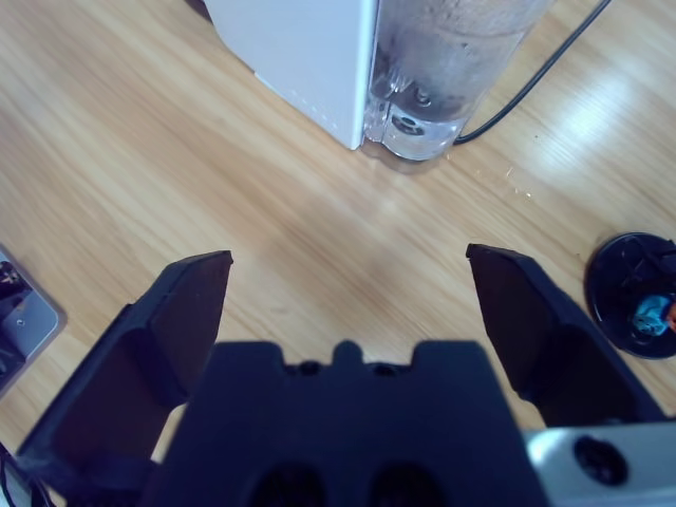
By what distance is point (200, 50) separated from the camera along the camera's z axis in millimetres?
307

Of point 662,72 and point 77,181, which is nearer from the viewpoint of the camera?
point 77,181

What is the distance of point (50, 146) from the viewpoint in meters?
0.285

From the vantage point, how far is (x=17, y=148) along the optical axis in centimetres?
28.4

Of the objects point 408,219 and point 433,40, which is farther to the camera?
point 408,219

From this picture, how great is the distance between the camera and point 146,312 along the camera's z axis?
7.4cm

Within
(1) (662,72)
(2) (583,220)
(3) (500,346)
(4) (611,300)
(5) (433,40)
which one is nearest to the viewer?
(3) (500,346)

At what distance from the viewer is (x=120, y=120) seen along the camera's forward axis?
0.291m

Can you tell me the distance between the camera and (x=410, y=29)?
15.8cm

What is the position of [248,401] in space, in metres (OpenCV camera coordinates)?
(-0.015, 0.021, 0.048)

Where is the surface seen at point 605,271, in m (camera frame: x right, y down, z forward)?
(0.225, 0.003, 0.270)

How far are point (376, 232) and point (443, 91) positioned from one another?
121 mm

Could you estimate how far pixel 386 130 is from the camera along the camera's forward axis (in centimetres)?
24.8

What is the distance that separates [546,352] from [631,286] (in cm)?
25.9

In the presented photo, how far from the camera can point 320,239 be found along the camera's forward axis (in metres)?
0.276

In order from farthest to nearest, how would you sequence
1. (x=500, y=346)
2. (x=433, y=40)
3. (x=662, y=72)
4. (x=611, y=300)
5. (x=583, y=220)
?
(x=662, y=72) → (x=583, y=220) → (x=611, y=300) → (x=433, y=40) → (x=500, y=346)

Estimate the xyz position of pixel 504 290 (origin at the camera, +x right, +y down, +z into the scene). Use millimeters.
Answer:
(49, 7, 98)

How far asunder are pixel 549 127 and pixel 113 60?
0.433m

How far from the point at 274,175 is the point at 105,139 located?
0.162m

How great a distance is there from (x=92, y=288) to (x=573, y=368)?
327 millimetres

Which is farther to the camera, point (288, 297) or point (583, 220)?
point (583, 220)

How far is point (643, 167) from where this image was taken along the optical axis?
0.297m

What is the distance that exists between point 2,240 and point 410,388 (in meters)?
0.386
